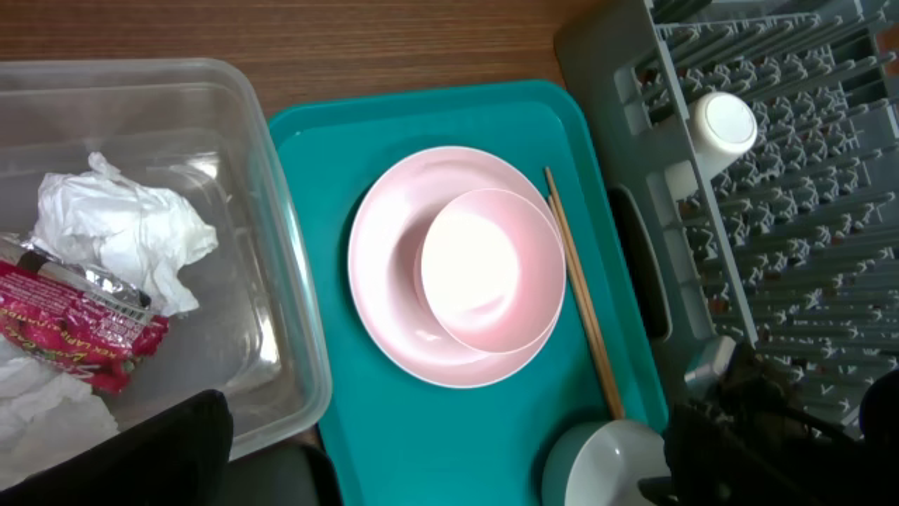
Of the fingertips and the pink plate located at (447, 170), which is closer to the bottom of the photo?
The fingertips.
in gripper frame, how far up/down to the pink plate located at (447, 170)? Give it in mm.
29 millimetres down.
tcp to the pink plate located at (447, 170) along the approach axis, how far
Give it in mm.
286 millimetres.
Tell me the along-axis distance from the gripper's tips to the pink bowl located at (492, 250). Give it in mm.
270 millimetres.
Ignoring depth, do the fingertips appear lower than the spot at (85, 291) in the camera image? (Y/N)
Y.
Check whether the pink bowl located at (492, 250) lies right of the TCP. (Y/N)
Y.
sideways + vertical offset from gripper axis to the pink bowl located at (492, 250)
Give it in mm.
34 millimetres right, then 92 millimetres down.
